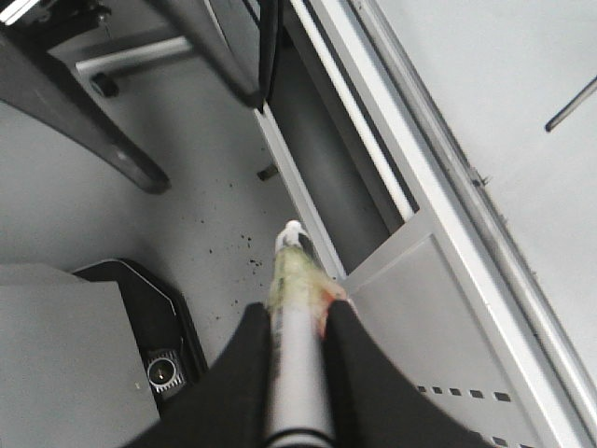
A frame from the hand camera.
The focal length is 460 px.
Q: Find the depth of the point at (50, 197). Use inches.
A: about 44 in
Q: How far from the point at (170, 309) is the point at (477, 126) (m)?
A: about 0.83 m
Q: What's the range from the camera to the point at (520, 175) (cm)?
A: about 24 cm
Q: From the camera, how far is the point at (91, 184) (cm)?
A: about 114 cm
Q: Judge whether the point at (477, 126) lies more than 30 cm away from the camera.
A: nope
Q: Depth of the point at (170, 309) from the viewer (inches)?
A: about 38 in
